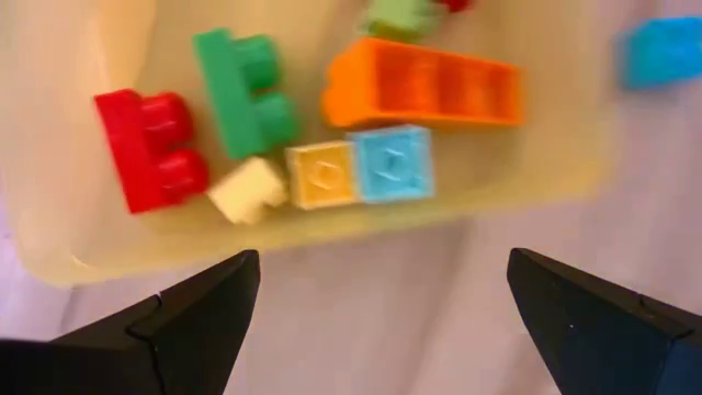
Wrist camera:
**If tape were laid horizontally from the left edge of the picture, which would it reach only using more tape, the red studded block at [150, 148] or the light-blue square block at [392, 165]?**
the light-blue square block

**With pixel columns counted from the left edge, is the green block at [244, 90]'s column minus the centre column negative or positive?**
negative

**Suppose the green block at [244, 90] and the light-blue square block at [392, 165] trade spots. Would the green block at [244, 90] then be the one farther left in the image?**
no

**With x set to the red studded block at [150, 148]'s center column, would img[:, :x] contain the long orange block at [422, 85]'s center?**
no

